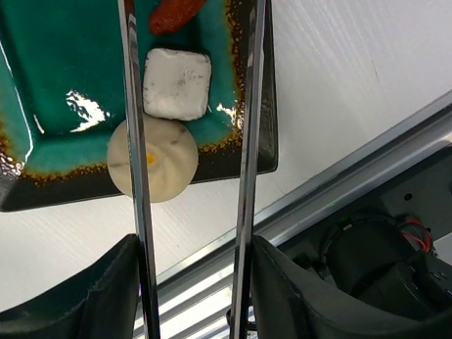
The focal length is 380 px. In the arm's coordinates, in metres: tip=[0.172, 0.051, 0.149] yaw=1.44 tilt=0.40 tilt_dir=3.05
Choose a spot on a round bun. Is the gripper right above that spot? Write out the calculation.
Round bun: pixel (171, 146)
Spot straight below the gripper: (198, 146)
Offset right in the image ≈ -0.017 m
Offset up in the image ≈ 0.005 m
Image right, in the arm's axes = (cos(yaw), sin(yaw)) = (cos(1.44), sin(1.44)) = (0.130, 0.991)
Image up, in the arm's axes = (-sin(yaw), cos(yaw)) = (-0.991, 0.130)
Move = offset right × image right + offset up × image up = -0.017 × (0.130, 0.991) + 0.005 × (-0.991, 0.130) = (-0.007, -0.016) m
Target = tip + move = (0.172, 0.051) + (-0.007, -0.016) = (0.165, 0.035) m
Length of the move = √((-0.007)² + (-0.016)²) = 0.017 m
Lined up (within 0.02 m)? 0.017 < 0.02, so yes
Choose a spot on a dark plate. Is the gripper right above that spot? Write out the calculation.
Dark plate: pixel (17, 35)
Spot straight below the gripper: (198, 146)
Offset right in the image ≈ -0.113 m
Offset up in the image ≈ 0.068 m
Image right, in the arm's axes = (cos(yaw), sin(yaw)) = (cos(1.44), sin(1.44)) = (0.130, 0.991)
Image up, in the arm's axes = (-sin(yaw), cos(yaw)) = (-0.991, 0.130)
Move = offset right × image right + offset up × image up = -0.113 × (0.130, 0.991) + 0.068 × (-0.991, 0.130) = (-0.082, -0.103) m
Target = tip + move = (0.172, 0.051) + (-0.082, -0.103) = (0.090, -0.052) m
Length of the move = √((-0.082)² + (-0.103)²) = 0.132 m
Lined up (within 0.02 m)? 0.132 ≥ 0.02, so no
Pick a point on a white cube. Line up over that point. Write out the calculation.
White cube: pixel (176, 82)
Spot straight below the gripper: (198, 146)
Offset right in the image ≈ -0.013 m
Offset up in the image ≈ 0.042 m
Image right, in the arm's axes = (cos(yaw), sin(yaw)) = (cos(1.44), sin(1.44)) = (0.130, 0.991)
Image up, in the arm's axes = (-sin(yaw), cos(yaw)) = (-0.991, 0.130)
Move = offset right × image right + offset up × image up = -0.013 × (0.130, 0.991) + 0.042 × (-0.991, 0.130) = (-0.043, -0.007) m
Target = tip + move = (0.172, 0.051) + (-0.043, -0.007) = (0.129, 0.044) m
Length of the move = √((-0.043)² + (-0.007)²) = 0.044 m
Lined up before moving (within 0.02 m)? 0.044 ≥ 0.02, so no
